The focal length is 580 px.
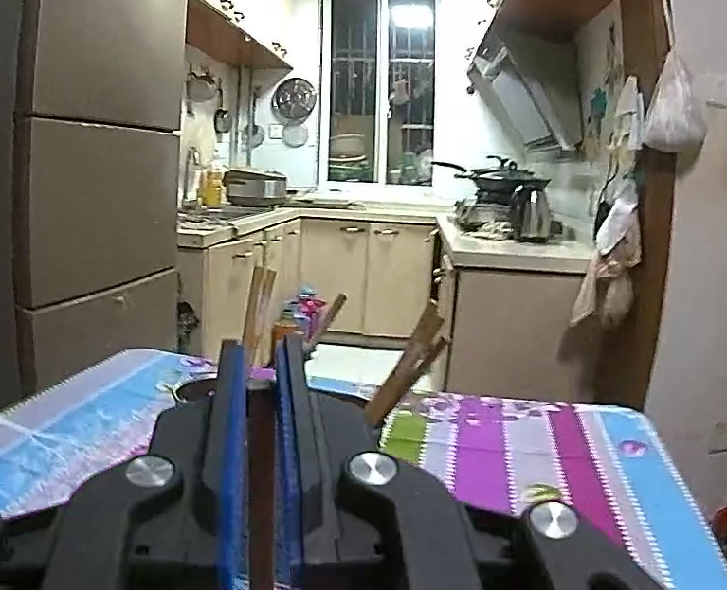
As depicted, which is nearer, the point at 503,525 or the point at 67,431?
the point at 503,525

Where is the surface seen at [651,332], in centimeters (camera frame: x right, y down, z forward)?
(81.1, 12.7, 148.9)

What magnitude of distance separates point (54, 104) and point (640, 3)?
1.550 metres

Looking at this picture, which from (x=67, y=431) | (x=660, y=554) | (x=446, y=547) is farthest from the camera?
(x=67, y=431)

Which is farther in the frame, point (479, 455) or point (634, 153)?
point (634, 153)

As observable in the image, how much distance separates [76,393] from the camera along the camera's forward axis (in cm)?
68.3

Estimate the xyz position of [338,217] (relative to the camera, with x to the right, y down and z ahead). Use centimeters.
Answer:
(-13.6, -43.2, 322.4)

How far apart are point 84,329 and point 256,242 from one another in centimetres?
137.8

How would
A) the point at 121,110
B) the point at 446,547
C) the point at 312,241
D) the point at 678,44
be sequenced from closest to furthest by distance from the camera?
the point at 446,547 → the point at 121,110 → the point at 678,44 → the point at 312,241

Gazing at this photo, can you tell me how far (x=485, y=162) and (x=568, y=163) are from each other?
0.579 metres

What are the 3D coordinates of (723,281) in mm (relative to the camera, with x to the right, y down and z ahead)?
(1040, -1, 1436)

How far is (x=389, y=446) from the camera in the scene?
2.117ft

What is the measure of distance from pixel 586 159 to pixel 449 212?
1.108 metres

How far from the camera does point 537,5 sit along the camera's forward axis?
6.128 feet

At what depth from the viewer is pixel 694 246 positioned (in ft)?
4.664

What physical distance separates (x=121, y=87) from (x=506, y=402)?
3.193 feet

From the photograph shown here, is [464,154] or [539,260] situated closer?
[539,260]

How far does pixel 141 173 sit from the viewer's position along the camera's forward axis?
122.9cm

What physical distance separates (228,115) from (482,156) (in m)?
1.615

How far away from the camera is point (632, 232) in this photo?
4.919 feet

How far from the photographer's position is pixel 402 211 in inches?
128.89

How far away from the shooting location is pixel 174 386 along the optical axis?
0.758m

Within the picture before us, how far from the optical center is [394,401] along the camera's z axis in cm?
37.5
